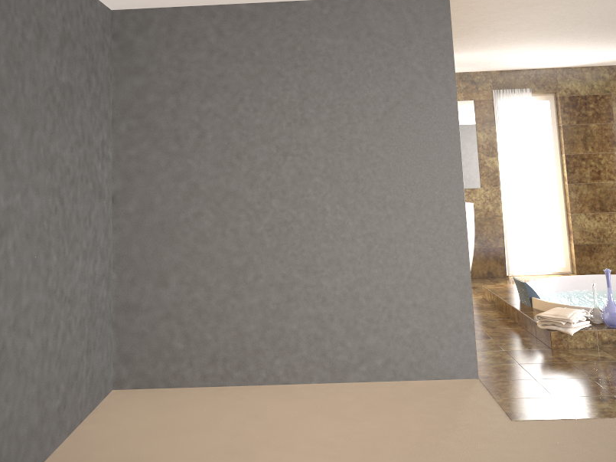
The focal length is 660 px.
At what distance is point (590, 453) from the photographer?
3.37m

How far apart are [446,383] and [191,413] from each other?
1.57 metres

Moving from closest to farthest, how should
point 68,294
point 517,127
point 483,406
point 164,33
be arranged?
point 68,294 < point 483,406 < point 164,33 < point 517,127

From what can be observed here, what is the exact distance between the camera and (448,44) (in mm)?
4325

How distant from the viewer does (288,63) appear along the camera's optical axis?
4.35 m

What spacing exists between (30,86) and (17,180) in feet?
1.55

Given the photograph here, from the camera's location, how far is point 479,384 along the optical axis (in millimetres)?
4400

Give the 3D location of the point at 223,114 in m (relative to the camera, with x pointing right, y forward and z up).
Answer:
(-0.57, 4.39, 0.77)

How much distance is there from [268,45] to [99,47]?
111cm

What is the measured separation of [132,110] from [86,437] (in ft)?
6.42

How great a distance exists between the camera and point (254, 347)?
4511 mm

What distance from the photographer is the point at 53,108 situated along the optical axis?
3414mm

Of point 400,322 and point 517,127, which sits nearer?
point 400,322

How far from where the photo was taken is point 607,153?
8.15 m

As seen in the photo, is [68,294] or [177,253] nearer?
[68,294]

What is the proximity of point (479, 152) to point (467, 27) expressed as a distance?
2.91 meters

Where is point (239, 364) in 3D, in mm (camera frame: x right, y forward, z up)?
(-444, 4521, -825)

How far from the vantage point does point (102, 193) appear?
4240 millimetres

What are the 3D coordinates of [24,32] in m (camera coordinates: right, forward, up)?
(-1.36, 3.03, 0.93)

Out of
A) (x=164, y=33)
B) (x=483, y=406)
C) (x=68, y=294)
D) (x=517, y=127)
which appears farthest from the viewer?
(x=517, y=127)

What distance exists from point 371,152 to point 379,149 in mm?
59

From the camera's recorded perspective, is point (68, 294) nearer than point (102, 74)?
Yes

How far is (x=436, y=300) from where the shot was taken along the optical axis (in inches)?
176
